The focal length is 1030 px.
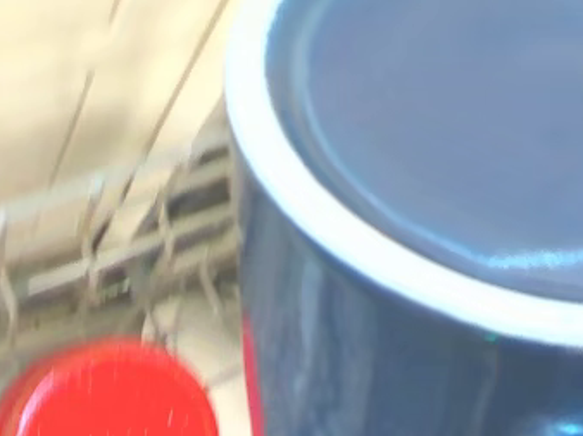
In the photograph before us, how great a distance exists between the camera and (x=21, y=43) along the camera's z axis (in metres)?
0.411

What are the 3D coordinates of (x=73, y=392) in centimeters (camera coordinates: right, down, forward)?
(-8.1, 6.5, 39.0)

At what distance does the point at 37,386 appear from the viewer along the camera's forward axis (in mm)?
387

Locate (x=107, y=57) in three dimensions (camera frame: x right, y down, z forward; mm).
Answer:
(-80, -70, 455)

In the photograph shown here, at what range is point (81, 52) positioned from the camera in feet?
1.441

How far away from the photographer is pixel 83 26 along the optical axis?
0.420 m

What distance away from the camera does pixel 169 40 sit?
0.462 meters

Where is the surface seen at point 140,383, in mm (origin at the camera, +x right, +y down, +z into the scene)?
(-58, 63, 398)

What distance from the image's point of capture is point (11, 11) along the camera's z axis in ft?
1.264

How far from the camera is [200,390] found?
40.7cm

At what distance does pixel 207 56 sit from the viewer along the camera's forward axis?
0.494 meters

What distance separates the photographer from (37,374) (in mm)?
392
